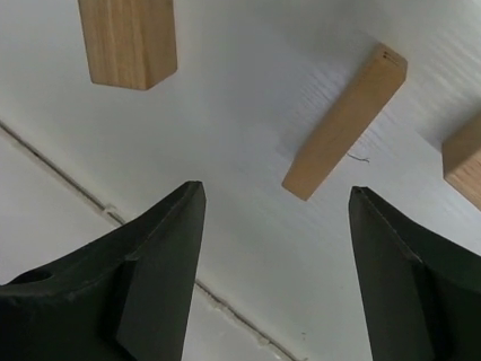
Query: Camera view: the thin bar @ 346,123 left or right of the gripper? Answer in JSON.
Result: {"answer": "right"}
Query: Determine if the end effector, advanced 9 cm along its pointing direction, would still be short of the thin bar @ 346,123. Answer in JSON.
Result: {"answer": false}
